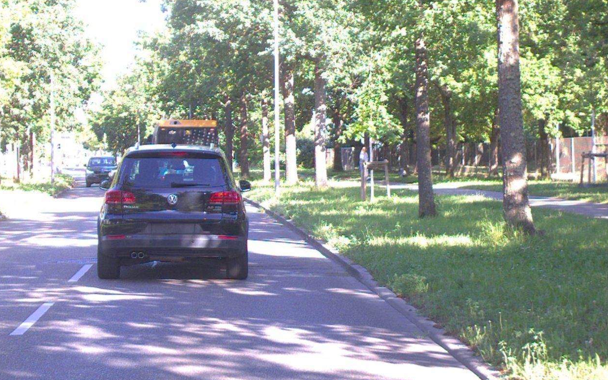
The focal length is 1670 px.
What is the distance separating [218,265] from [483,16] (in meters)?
13.0

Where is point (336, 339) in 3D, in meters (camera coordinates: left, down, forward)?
(-0.27, 1.24, 13.91)

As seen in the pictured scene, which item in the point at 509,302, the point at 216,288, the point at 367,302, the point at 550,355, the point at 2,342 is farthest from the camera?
the point at 216,288

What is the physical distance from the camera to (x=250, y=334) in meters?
14.1

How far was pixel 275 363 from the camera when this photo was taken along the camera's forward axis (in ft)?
40.1

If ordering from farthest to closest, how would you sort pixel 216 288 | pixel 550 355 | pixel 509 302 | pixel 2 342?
pixel 216 288 → pixel 509 302 → pixel 2 342 → pixel 550 355

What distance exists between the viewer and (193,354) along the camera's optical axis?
41.8 feet

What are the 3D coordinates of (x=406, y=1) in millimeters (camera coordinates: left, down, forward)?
(-2009, -3687, 32877)

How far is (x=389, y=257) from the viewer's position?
70.5 ft

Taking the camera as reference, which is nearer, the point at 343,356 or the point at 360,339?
the point at 343,356

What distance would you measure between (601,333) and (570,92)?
49.9 metres

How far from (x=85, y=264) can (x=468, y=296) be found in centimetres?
809

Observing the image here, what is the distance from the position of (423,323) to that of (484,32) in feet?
52.8

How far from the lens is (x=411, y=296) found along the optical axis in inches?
693

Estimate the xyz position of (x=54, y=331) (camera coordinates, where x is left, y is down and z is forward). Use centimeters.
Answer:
(213, 120, 1422)

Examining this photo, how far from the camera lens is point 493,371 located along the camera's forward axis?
11.7m

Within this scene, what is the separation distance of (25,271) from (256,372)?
417 inches

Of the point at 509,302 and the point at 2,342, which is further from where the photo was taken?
the point at 509,302

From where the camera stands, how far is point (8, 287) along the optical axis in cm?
1935

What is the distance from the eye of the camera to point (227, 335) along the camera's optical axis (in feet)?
46.3

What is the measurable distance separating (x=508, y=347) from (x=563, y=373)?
59.0 inches

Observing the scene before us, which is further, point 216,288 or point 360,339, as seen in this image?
point 216,288

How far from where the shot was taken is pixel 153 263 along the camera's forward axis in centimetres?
1977
